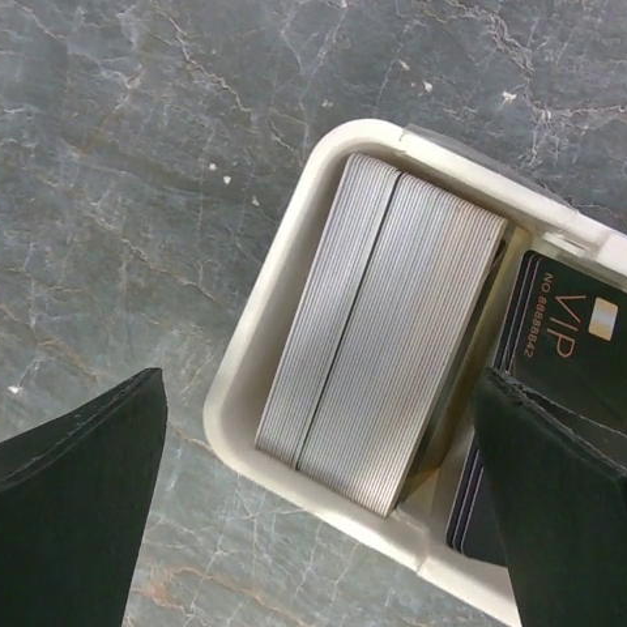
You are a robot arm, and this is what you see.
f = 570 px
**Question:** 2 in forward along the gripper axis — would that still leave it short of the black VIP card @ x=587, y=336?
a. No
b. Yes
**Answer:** a

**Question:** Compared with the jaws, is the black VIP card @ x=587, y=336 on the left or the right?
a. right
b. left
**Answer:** a

